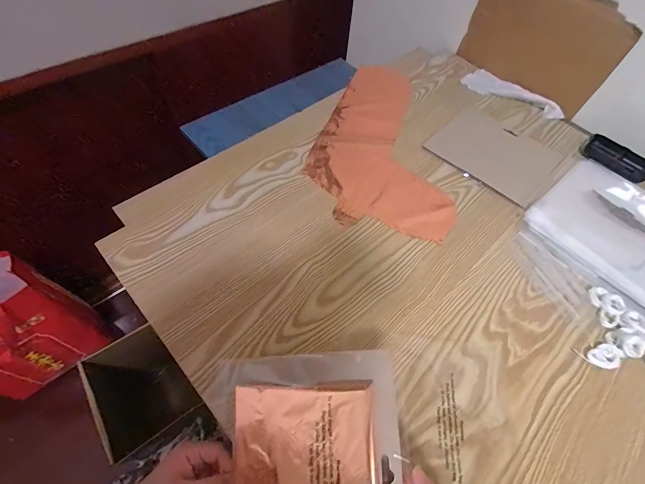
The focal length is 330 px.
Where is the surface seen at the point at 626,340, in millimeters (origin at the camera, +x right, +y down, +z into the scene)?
(373, 120, 410)

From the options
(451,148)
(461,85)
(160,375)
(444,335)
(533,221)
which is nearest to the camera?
(444,335)

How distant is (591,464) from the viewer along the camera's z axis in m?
0.346

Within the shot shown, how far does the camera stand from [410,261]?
1.520 ft

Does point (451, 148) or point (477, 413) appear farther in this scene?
point (451, 148)

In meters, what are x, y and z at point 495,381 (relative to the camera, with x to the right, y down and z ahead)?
(0.198, 0.159, 0.381)

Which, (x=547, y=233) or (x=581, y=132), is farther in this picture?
(x=581, y=132)

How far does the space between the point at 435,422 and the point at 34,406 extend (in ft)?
4.198

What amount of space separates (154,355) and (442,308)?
77.7 cm

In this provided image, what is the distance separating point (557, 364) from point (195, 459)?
415 mm

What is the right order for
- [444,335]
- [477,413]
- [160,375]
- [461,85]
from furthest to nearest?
1. [160,375]
2. [461,85]
3. [444,335]
4. [477,413]

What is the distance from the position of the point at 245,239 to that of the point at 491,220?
0.371 m

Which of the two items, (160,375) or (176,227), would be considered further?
(160,375)

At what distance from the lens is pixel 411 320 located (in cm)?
41.5

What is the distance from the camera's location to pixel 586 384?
390mm

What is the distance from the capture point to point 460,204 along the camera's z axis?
525mm

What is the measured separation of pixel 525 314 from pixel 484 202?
187mm

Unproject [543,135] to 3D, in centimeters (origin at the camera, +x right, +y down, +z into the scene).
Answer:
(42.6, -20.5, 64.3)

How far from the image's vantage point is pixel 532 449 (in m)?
0.348

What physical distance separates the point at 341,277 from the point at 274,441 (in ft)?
0.666

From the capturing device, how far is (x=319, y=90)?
672mm

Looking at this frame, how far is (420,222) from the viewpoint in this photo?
1.636 feet

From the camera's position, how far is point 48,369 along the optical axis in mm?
990
